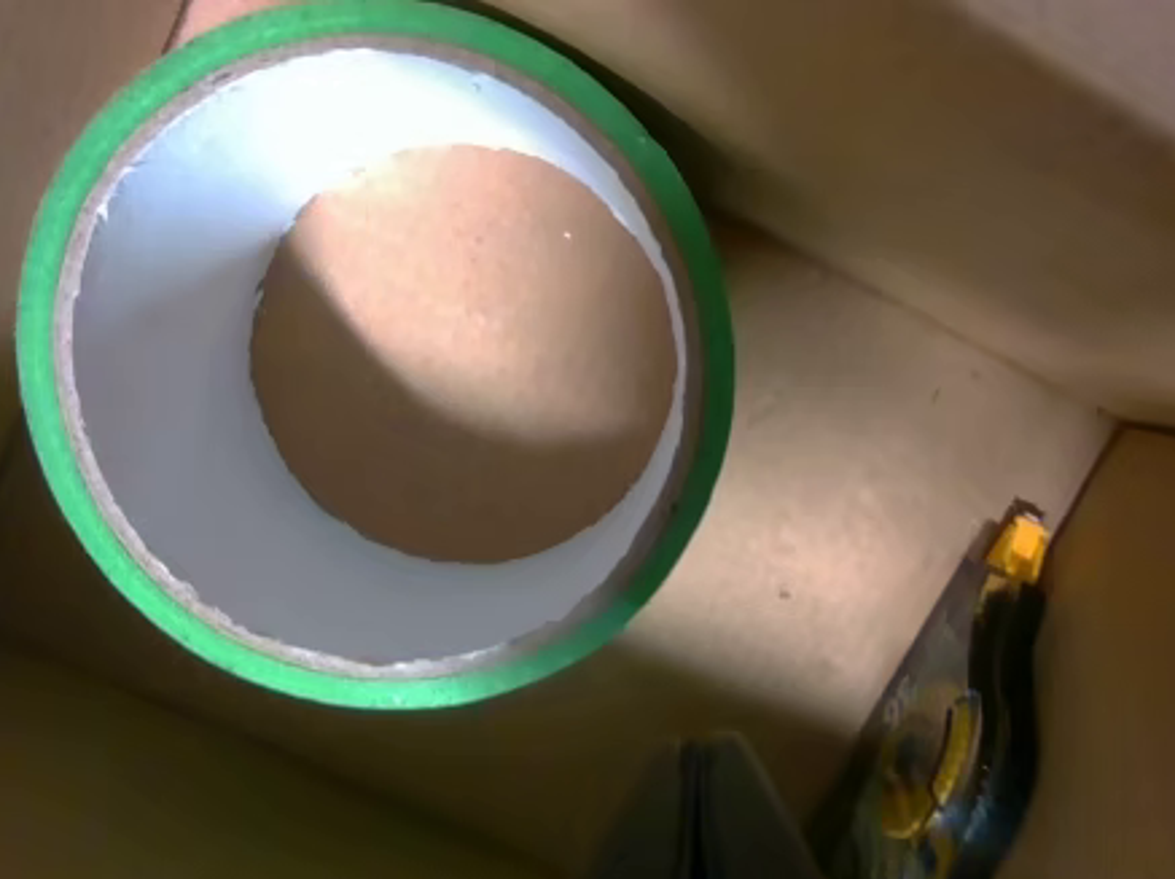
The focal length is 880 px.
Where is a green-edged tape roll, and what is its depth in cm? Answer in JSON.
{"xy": [383, 657], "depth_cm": 11.9}
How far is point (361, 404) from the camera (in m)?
0.155
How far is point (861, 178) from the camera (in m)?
0.105
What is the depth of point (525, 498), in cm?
16.0
